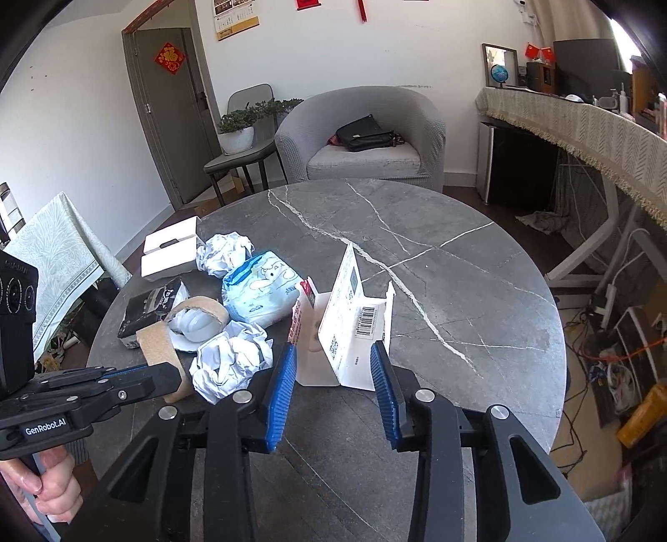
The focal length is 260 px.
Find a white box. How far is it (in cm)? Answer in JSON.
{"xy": [337, 326], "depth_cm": 13.2}
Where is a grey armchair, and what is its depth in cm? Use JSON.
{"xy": [406, 111], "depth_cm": 99.8}
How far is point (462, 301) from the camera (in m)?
0.173
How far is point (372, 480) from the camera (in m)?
0.098
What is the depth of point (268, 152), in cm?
124.4
